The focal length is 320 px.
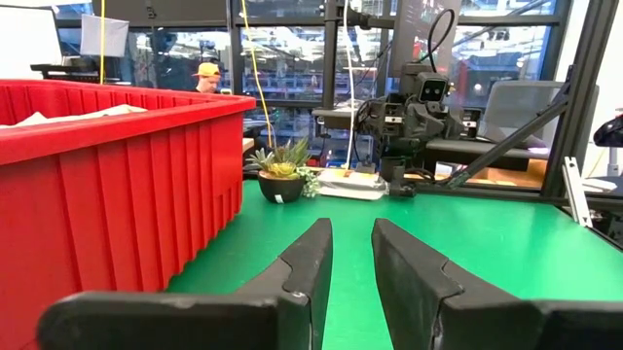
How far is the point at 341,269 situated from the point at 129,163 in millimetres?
287

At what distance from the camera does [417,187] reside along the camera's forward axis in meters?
0.74

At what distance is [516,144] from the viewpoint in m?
0.71

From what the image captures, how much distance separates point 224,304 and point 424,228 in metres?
0.57

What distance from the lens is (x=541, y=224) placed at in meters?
0.59

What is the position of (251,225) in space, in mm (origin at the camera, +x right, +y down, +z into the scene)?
(-110, 82, 553)

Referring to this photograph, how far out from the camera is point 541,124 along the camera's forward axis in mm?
682

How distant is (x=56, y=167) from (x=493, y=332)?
254 millimetres

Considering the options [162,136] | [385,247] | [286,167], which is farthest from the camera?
[286,167]

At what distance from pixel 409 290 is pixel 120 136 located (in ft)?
0.81

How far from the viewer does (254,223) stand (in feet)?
1.84

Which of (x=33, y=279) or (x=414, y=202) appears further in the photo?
(x=414, y=202)

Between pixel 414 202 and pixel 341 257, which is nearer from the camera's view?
pixel 341 257

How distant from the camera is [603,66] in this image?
0.65 m

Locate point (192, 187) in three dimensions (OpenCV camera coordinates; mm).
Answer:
(-149, 11, 384)

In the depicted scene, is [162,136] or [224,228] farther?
[224,228]

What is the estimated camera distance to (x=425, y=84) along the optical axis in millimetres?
554

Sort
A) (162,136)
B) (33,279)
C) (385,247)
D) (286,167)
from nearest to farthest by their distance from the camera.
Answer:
(385,247)
(33,279)
(162,136)
(286,167)

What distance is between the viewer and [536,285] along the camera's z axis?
410 millimetres

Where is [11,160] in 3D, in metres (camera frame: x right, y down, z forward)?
(-0.163, -0.009, 0.168)

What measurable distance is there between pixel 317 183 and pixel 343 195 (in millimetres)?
63

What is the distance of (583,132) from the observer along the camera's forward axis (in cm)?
67.9

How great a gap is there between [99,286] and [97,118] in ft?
0.46
